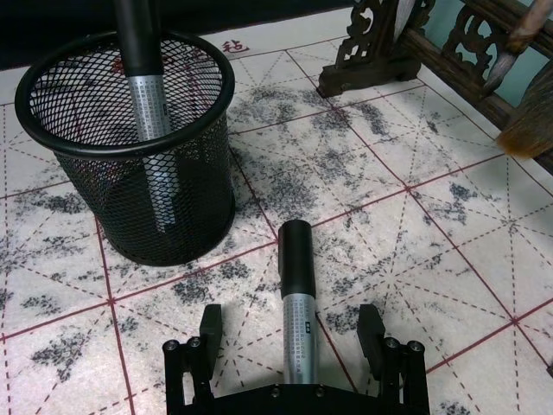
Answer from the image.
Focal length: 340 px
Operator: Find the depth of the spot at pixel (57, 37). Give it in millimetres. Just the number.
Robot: 328
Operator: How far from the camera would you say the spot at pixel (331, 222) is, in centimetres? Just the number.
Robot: 22.0
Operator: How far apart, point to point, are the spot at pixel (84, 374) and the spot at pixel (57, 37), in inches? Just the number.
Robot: 12.6
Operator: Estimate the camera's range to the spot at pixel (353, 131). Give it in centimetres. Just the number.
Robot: 27.1
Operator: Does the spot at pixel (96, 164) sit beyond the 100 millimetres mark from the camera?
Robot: yep
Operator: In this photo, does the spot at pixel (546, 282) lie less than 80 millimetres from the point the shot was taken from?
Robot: nope
